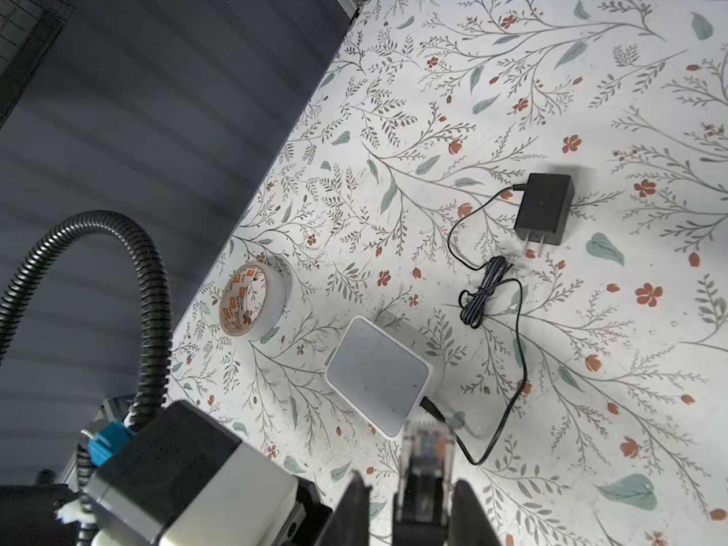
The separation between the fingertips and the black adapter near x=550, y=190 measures 27.7 cm.
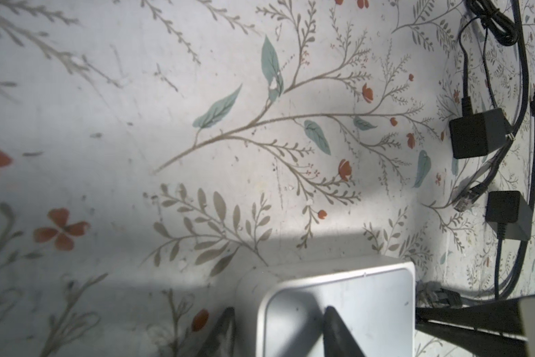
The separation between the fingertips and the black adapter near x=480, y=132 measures 22.2 cm.
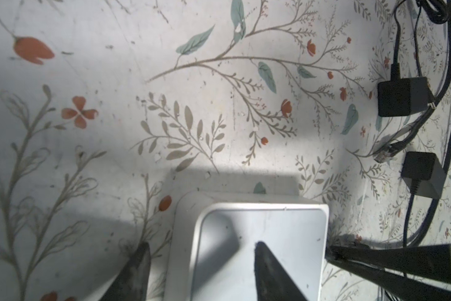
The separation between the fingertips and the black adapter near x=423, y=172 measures 30.0 cm.
